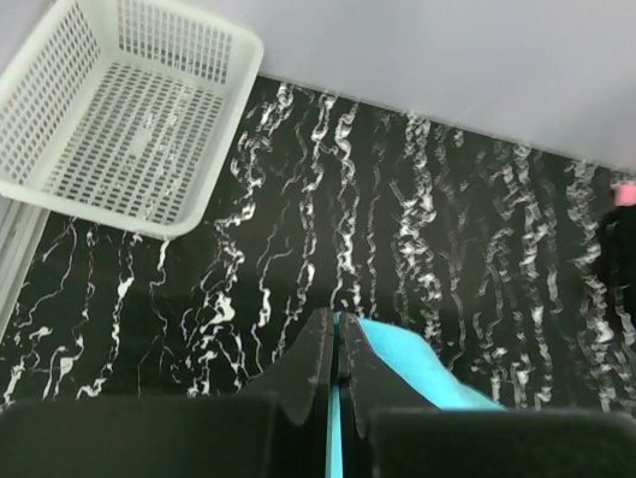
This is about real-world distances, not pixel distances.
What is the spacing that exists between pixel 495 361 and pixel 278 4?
1.964 feet

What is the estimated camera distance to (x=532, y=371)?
0.672 metres

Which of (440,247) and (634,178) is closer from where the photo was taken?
(440,247)

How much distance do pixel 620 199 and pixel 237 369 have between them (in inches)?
30.69

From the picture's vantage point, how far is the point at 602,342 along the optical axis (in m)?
0.723

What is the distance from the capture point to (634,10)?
62.2cm

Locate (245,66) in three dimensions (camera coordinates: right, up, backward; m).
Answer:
(-0.102, 0.245, -0.689)

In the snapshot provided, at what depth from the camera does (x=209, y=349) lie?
585 millimetres

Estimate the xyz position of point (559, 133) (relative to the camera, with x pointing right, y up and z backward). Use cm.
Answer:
(44.6, 19.5, -84.7)

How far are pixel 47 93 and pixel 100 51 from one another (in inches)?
5.19

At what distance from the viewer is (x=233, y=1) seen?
0.680 meters

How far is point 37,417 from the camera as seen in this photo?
0.034 meters

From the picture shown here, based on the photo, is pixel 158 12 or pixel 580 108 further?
pixel 580 108

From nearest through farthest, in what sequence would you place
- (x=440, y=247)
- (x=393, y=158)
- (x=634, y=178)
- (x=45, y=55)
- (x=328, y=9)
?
(x=45, y=55) < (x=328, y=9) < (x=440, y=247) < (x=393, y=158) < (x=634, y=178)

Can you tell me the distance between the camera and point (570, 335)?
716mm

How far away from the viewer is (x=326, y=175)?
2.431 ft

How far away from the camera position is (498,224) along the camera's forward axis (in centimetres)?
77.8

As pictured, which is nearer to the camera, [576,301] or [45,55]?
[45,55]

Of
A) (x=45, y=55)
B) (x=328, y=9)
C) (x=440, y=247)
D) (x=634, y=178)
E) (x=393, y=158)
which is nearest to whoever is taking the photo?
(x=45, y=55)

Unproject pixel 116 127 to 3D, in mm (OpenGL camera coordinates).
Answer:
(-285, 157, -685)

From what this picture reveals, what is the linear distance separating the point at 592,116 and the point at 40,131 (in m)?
0.859

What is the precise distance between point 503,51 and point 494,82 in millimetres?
63

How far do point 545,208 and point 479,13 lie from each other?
0.358 meters
